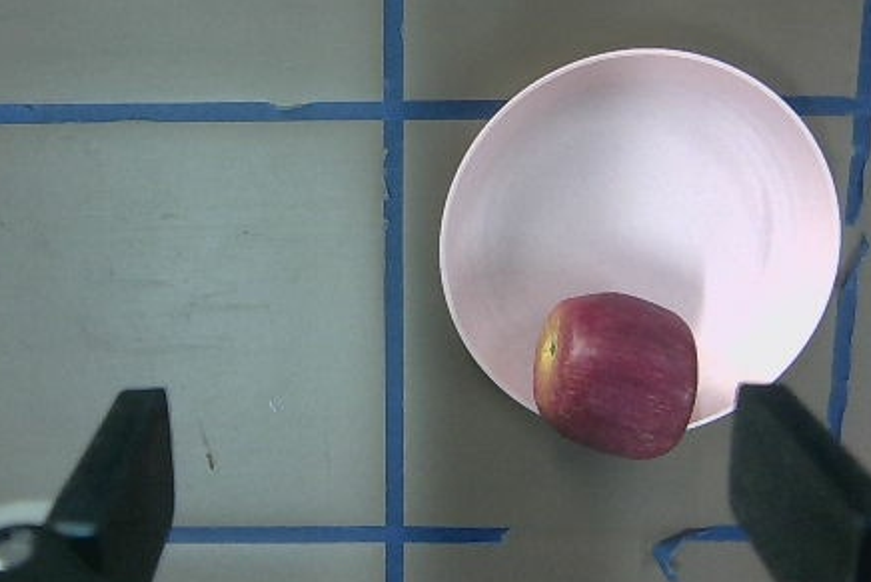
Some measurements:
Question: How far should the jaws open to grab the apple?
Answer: The apple is roughly 7.7 cm across.

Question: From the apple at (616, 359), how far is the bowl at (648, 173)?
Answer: In the real scene, the apple at (616, 359) and the bowl at (648, 173) are separated by 10.5 cm, point to point.

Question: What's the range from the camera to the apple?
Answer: The distance between the lens and the apple is 42.2 cm.

